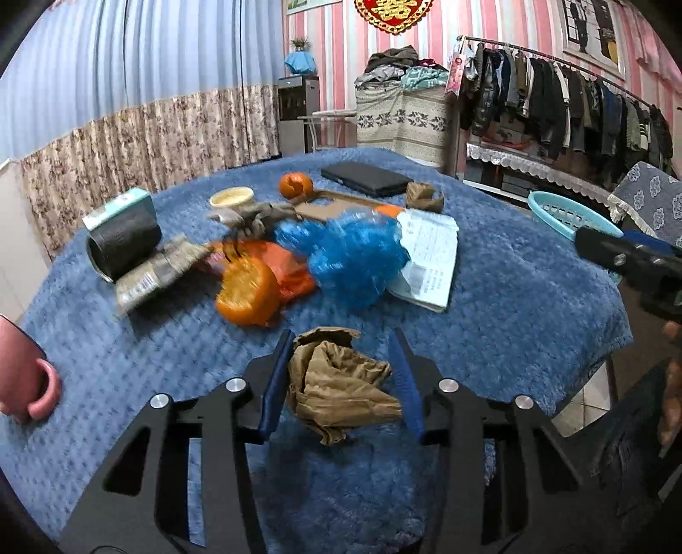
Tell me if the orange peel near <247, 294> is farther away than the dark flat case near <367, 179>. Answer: no
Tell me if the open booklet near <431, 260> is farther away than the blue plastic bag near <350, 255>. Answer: yes
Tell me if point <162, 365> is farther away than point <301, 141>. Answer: no
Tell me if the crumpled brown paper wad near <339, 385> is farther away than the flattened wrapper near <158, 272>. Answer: no
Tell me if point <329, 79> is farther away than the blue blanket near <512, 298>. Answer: yes
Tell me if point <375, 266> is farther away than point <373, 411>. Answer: yes
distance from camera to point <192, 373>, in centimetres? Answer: roughly 13.4 cm
